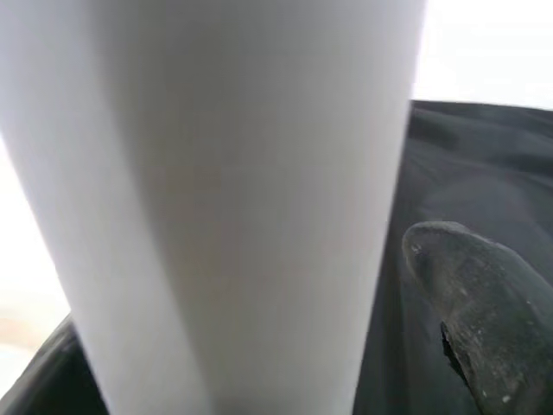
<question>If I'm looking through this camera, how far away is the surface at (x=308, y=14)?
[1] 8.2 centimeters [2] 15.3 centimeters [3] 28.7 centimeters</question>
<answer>1</answer>
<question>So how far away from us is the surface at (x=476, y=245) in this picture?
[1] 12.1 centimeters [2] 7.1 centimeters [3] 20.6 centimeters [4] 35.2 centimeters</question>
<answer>2</answer>
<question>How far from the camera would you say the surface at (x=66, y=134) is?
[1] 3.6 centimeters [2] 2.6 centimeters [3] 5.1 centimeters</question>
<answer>3</answer>
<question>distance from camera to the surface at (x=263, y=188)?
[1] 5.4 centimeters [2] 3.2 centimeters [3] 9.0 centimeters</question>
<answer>1</answer>
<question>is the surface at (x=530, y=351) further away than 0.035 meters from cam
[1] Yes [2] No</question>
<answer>1</answer>
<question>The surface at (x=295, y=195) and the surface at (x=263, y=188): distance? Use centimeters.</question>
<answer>1.3 centimeters.</answer>
